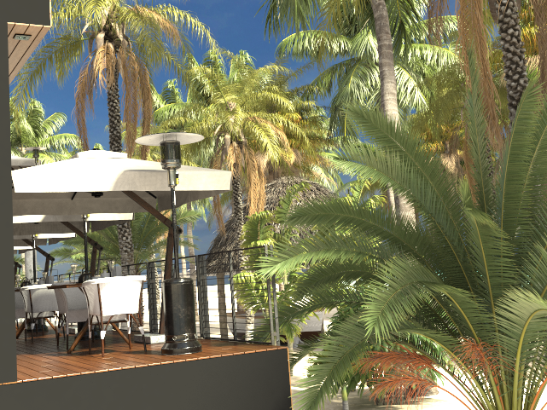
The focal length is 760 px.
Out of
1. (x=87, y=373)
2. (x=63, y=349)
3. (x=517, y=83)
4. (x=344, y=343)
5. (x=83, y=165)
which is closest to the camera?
(x=87, y=373)

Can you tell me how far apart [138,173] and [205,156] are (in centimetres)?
3441

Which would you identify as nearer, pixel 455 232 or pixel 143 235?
pixel 455 232

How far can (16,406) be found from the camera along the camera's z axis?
6086 millimetres

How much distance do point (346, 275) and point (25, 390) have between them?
431 cm

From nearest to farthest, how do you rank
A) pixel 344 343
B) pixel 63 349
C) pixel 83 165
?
1. pixel 344 343
2. pixel 83 165
3. pixel 63 349

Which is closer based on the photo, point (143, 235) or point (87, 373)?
point (87, 373)

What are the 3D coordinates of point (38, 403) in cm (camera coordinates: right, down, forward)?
(-189, 160, 617)

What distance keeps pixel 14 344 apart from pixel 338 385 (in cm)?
882

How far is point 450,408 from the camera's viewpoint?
13152 millimetres

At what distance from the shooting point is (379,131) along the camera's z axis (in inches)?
336

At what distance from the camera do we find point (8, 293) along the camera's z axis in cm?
614

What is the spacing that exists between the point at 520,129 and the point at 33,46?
464 centimetres

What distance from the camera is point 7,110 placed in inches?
248

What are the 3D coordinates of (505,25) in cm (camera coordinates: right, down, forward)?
(319, -248, 1033)

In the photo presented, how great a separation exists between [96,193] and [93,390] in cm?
304

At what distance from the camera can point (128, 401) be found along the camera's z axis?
653 centimetres

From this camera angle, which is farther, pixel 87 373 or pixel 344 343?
pixel 344 343

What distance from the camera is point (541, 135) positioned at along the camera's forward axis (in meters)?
8.00

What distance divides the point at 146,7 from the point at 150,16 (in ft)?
3.97

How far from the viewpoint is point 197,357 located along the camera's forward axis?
22.7ft

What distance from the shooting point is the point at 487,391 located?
786 cm

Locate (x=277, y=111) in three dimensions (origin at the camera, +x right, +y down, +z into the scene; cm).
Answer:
(19, -427, 3423)
